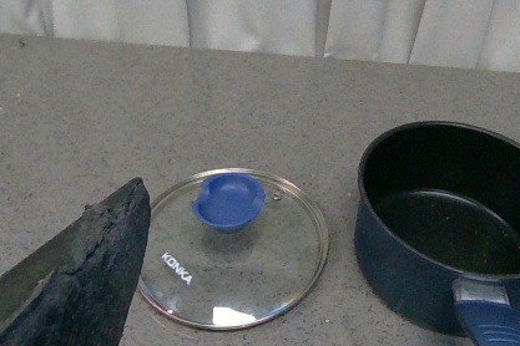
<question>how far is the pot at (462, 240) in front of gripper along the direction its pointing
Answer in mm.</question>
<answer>248 mm.</answer>
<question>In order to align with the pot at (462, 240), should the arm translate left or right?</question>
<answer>Right.</answer>
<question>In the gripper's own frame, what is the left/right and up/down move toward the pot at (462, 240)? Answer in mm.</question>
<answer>129 mm right, 261 mm down.</answer>
